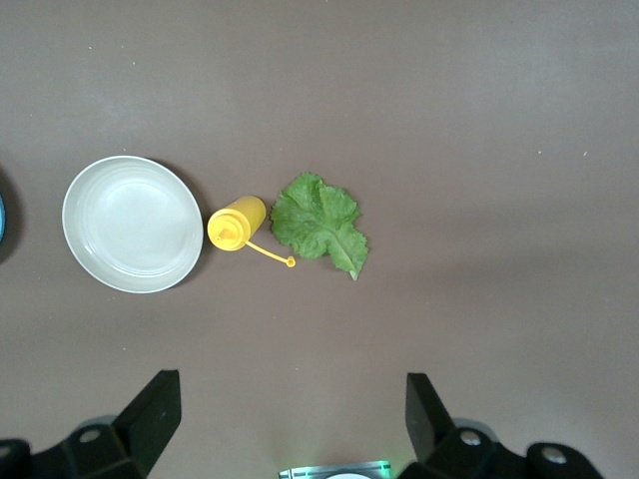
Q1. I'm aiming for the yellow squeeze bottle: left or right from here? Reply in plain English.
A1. It's left for the yellow squeeze bottle.

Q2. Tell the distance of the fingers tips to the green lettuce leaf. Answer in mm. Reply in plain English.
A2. About 395 millimeters straight-line.

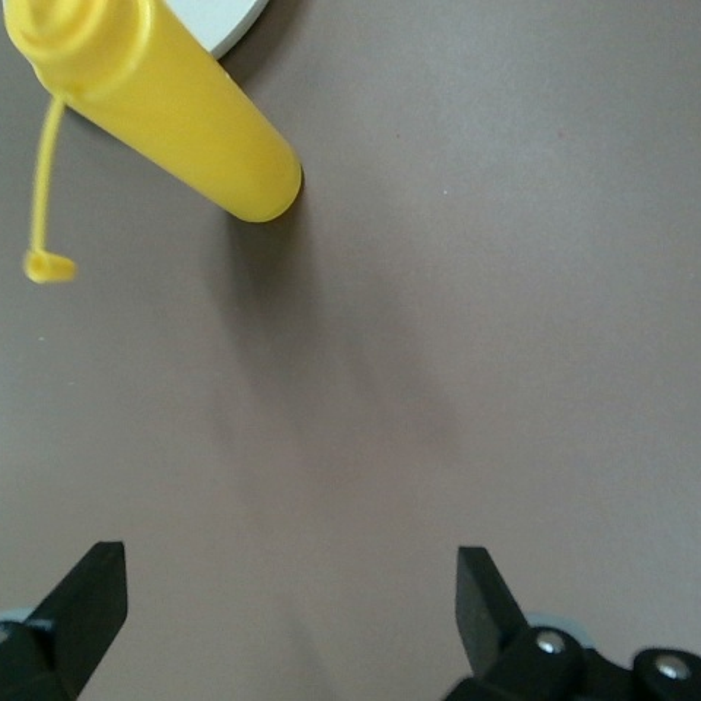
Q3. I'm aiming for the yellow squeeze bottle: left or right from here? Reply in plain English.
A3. It's left for the yellow squeeze bottle.

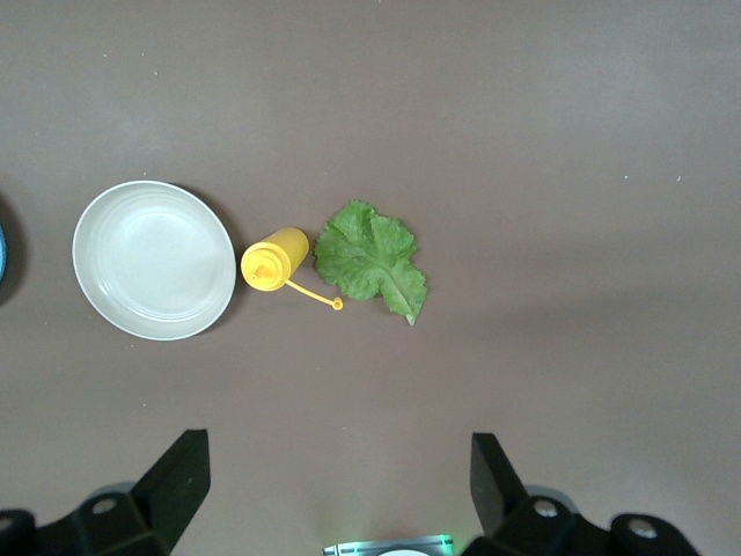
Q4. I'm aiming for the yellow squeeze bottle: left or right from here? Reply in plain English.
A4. It's left for the yellow squeeze bottle.

